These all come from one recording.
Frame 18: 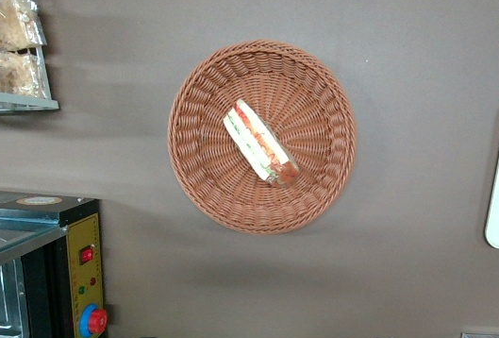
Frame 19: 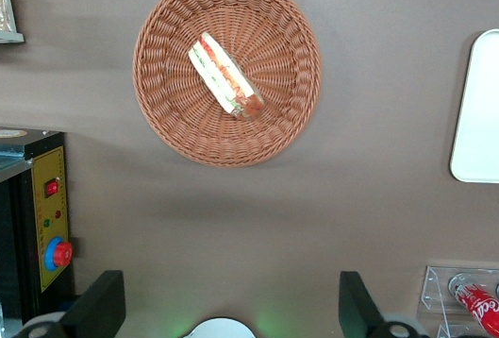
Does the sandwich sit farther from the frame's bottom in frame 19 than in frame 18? yes
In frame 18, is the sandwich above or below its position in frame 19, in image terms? below
